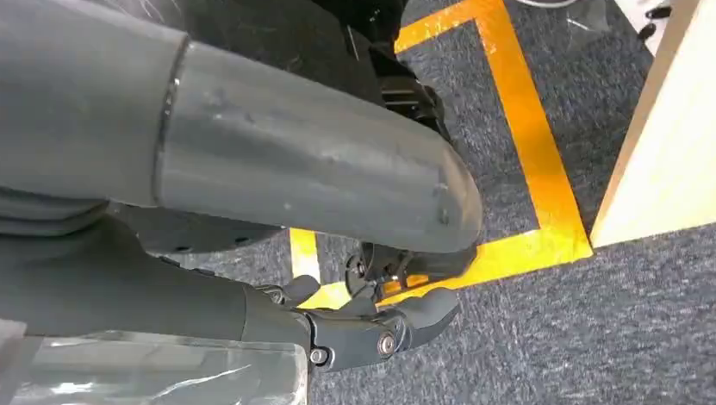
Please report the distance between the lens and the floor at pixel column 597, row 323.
20.9 inches
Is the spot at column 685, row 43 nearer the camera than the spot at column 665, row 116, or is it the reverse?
the spot at column 685, row 43
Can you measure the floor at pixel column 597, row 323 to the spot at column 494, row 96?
16.8 inches
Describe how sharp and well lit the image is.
The image is evenly lit and reasonably clear, though slightly soft in places.
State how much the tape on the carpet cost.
Can't tell from the photo.
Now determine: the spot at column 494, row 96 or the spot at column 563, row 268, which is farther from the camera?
the spot at column 494, row 96
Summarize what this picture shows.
Dark grey robotic fingers and other black parts are seen close up above a grey carpet marked with yellow-orange tape, with a pale wooden-looking panel at the right.
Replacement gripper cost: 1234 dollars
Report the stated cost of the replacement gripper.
The replacement gripper costs 1234 dollars.
